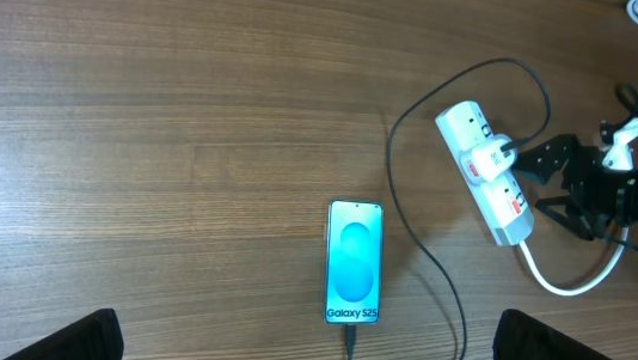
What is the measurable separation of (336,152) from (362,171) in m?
0.042

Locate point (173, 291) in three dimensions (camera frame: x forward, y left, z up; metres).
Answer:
(0.407, 0.156, -0.119)

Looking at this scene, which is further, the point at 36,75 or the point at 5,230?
the point at 36,75

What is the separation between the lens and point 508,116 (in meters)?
0.586

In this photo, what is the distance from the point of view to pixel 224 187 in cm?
44.0

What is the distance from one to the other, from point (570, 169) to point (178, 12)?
496 mm

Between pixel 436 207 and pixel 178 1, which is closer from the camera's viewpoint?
pixel 178 1

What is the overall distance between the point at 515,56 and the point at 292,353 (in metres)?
0.541

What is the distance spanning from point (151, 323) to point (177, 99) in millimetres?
244

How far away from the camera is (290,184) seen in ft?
1.525

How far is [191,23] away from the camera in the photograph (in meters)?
0.455

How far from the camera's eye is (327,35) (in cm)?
50.9

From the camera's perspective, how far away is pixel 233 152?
44.9cm

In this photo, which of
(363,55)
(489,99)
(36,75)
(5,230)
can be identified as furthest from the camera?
(489,99)

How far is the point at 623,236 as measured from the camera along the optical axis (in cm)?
62.4

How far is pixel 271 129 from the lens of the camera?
46.7cm

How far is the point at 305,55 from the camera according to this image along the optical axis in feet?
1.622

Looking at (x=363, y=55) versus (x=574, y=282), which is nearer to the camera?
(x=363, y=55)

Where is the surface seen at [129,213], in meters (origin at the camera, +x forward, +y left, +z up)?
(0.405, 0.201, -0.035)

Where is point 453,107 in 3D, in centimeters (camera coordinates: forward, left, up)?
(52.5, -18.0, 9.7)

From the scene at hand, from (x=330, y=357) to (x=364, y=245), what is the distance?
0.450 feet

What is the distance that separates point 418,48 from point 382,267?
30.7 centimetres

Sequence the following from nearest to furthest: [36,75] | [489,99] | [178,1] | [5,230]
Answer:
[5,230]
[36,75]
[178,1]
[489,99]
